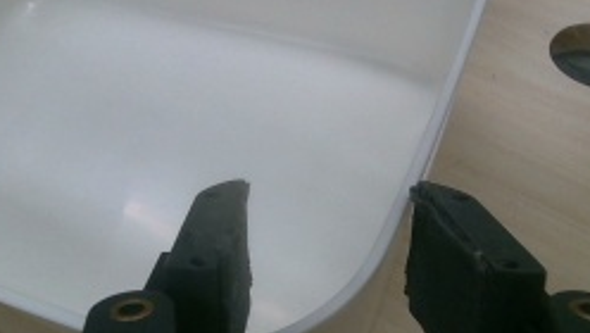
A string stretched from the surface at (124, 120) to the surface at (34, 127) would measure 46mm.
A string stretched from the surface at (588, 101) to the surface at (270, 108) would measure 148mm.
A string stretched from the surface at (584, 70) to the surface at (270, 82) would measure 161mm.
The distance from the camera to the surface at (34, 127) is 254mm.
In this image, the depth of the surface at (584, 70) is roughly 269mm.
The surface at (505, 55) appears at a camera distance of 265mm.
